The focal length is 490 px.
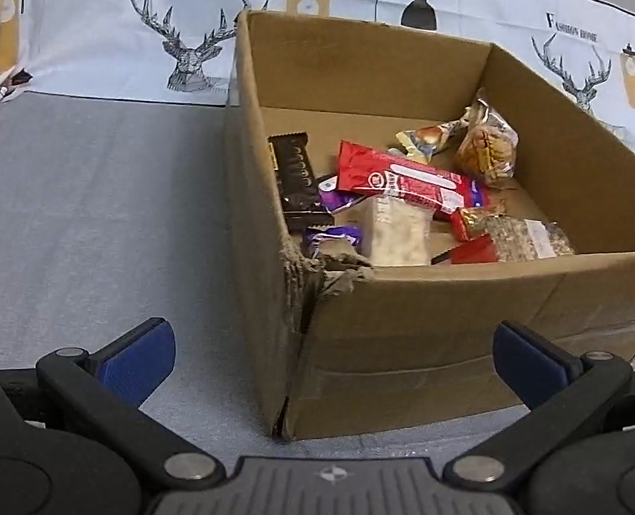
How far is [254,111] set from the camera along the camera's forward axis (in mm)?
256

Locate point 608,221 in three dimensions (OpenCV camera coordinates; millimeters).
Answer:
(232, -24, 343)

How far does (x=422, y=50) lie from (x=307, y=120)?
0.457 ft

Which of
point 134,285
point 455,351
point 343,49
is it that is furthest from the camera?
point 343,49

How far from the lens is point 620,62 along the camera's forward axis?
0.72m

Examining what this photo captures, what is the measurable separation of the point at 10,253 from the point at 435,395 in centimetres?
30.2

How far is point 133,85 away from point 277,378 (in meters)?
0.44

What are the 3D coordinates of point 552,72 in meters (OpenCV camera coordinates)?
(0.380, -0.293, 0.689)

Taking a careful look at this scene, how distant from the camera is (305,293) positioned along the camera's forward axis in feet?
0.59

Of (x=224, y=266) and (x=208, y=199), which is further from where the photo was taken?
(x=208, y=199)

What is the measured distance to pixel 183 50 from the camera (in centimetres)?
59.3

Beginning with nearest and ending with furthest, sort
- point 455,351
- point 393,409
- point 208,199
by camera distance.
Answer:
point 455,351 < point 393,409 < point 208,199

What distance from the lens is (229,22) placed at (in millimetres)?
595

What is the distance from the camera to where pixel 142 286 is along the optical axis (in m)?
0.32

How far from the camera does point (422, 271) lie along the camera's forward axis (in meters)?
0.18

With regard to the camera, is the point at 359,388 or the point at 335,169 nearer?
the point at 359,388

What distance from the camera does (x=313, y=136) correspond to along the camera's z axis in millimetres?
453

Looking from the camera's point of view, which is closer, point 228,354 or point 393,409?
point 393,409

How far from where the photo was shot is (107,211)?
0.36 m

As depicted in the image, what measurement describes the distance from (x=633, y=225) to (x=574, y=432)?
1.056ft

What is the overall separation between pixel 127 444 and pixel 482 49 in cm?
51.6

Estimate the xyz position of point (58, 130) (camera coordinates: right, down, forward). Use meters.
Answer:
(-0.262, -0.121, 0.434)

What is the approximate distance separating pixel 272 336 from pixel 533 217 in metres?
0.30
